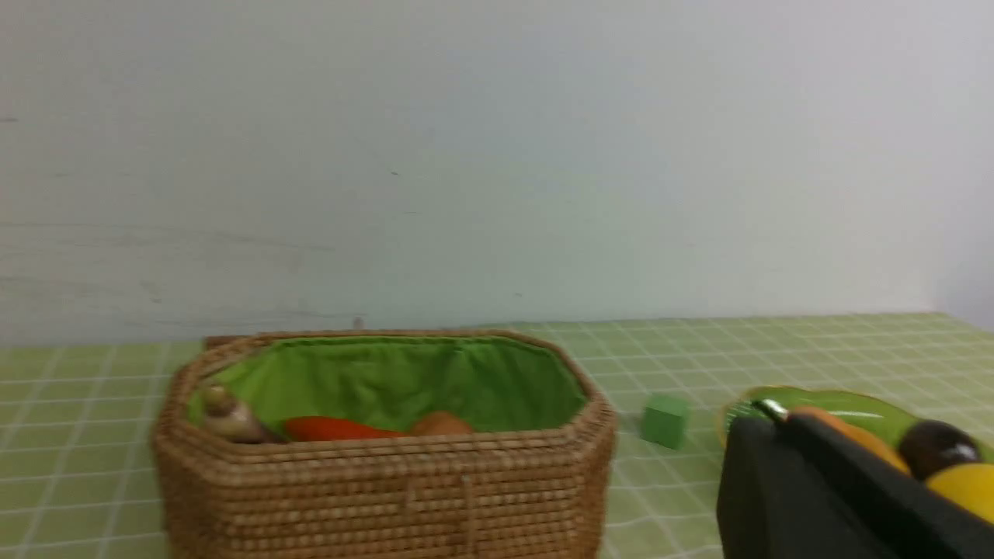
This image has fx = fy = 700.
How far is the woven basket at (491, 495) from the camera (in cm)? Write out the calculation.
True size ≈ 25.3 cm
Edges: (152, 444), (613, 444)
Size in pixels = 613 − 152 = 461 px
Distance from the camera = focal length × true size / size in pixels = 700 × 25.3 / 461 = 38.4 cm
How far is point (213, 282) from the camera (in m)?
0.737
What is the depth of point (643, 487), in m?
0.571
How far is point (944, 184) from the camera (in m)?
0.953
